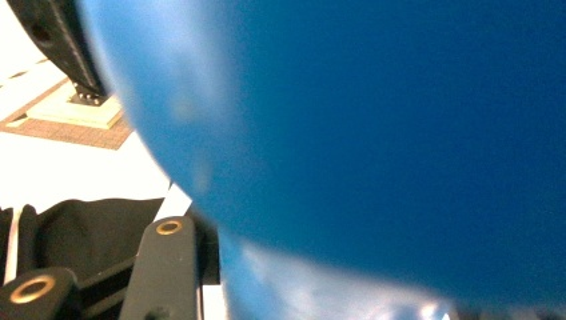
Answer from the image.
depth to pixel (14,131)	1204 mm
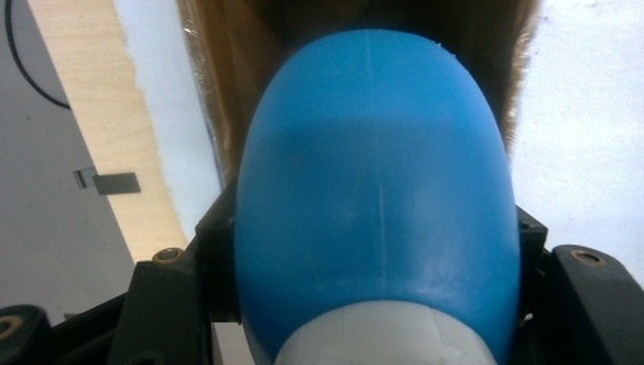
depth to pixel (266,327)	68 mm
